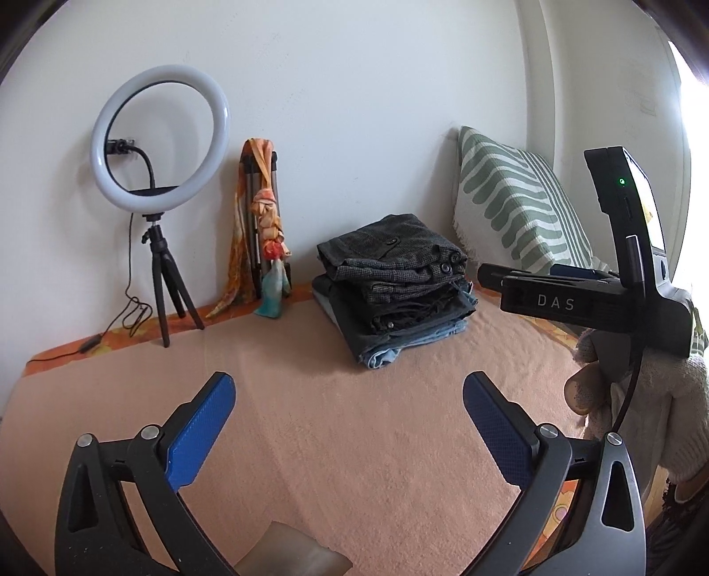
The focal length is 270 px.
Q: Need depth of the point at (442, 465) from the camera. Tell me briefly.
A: It's roughly 0.243m from the lens.
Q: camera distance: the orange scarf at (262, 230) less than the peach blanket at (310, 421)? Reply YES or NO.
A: NO
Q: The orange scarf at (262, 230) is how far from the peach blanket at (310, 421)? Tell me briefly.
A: Estimated: 0.313m.
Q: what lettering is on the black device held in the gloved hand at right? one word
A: DAS
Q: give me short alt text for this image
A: Gripper facing folded clothes and a ring light
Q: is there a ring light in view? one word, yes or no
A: Yes
